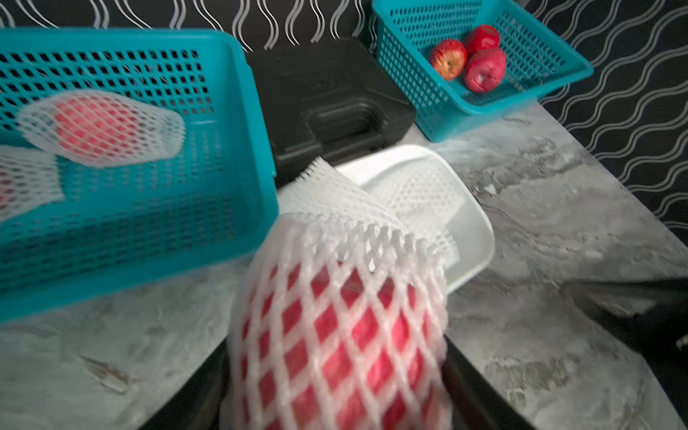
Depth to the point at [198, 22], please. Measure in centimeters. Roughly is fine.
32 centimeters

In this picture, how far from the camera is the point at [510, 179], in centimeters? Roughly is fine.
42 centimeters

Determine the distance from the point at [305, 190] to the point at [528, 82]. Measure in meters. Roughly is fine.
0.55 meters

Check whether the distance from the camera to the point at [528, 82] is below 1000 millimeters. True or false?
true

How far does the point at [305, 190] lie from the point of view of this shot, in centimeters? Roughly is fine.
26 centimeters

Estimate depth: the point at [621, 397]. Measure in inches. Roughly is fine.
11 inches

